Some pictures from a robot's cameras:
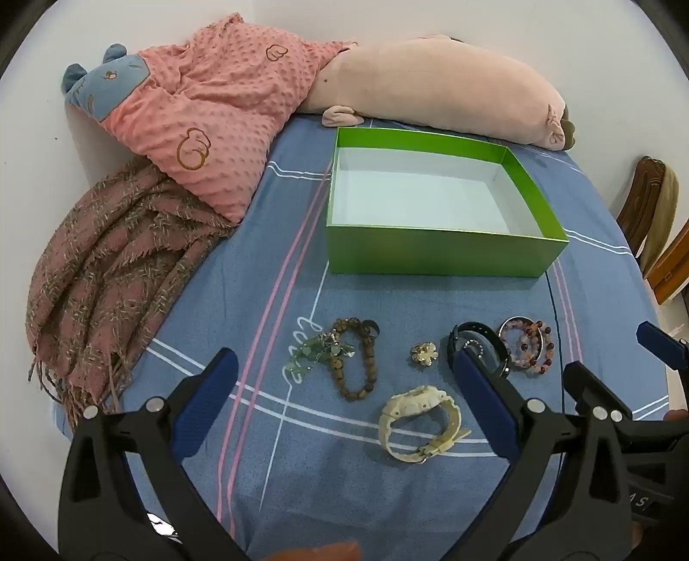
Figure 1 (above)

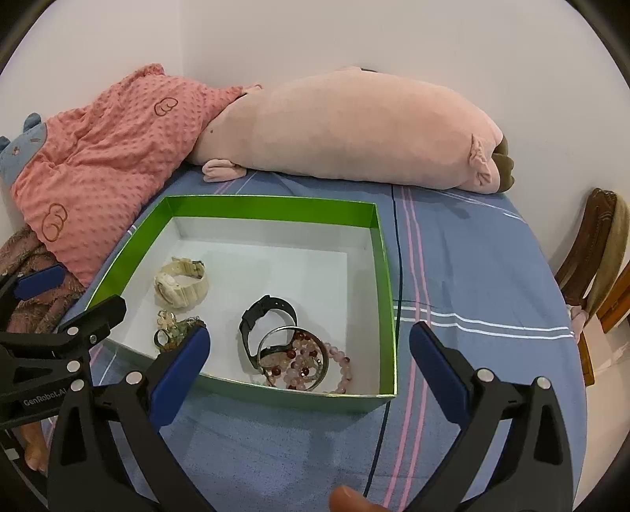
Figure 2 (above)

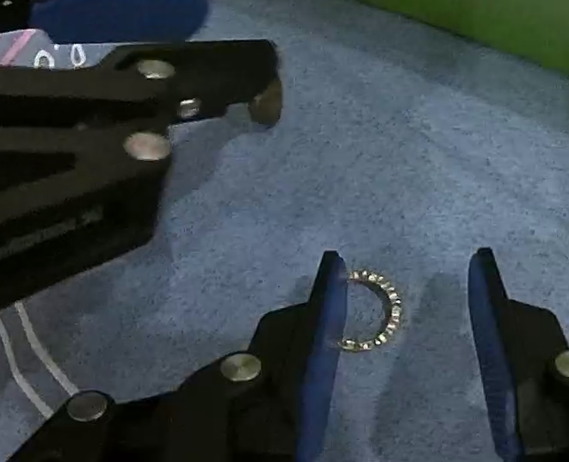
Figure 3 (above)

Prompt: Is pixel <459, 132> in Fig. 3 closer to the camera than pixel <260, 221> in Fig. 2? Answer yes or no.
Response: yes

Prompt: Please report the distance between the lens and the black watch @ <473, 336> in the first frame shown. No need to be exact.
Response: 240 millimeters

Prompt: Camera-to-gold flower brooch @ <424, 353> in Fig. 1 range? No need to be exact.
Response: 220 millimeters

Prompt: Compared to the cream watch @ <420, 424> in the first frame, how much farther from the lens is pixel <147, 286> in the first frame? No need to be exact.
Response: 41 millimeters

